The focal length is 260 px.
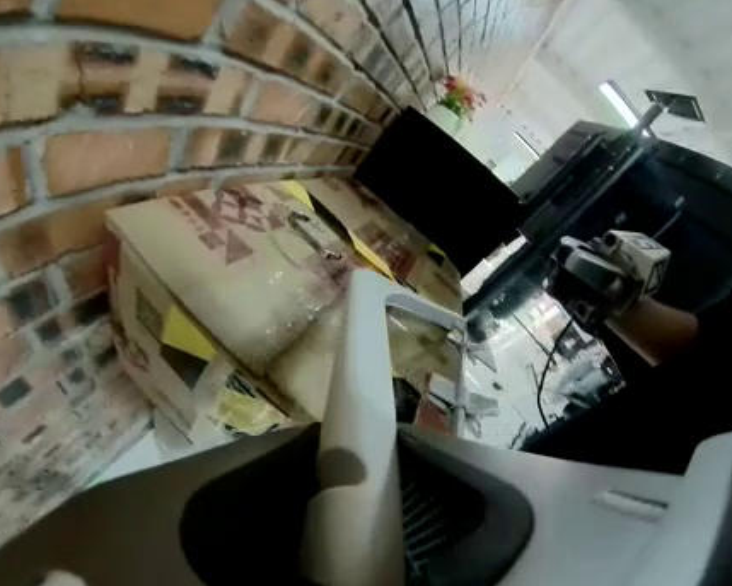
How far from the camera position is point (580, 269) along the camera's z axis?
10.20 inches

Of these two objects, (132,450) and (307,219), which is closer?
(307,219)

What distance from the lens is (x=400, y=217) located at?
2.159 feet

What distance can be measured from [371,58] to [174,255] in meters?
0.392

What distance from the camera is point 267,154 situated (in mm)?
312

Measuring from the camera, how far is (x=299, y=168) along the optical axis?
0.413 metres

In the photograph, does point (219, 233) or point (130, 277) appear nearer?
point (130, 277)

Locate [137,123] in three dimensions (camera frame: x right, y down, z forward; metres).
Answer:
(-0.171, -0.131, 0.133)

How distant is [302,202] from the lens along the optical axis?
0.388 meters

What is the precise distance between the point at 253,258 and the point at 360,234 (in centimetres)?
24.1

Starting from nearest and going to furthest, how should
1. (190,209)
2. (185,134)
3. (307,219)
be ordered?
(185,134) → (190,209) → (307,219)

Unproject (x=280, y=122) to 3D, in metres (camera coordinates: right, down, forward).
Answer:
(-0.105, -0.218, 0.282)

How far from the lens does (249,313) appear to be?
0.195 meters

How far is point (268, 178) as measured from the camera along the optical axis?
358 mm

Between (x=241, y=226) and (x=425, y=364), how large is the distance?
0.852 feet

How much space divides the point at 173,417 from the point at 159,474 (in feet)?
1.148

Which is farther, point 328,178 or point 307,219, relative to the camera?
point 328,178

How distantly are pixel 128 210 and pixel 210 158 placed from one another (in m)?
0.104

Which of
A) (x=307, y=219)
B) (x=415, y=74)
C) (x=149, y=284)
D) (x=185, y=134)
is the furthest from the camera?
(x=415, y=74)

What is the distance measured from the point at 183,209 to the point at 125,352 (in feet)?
0.712

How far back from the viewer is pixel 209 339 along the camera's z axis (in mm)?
162

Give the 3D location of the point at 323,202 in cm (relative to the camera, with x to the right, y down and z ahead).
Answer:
(-7.4, -16.0, 43.6)

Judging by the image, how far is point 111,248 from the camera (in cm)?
16.2
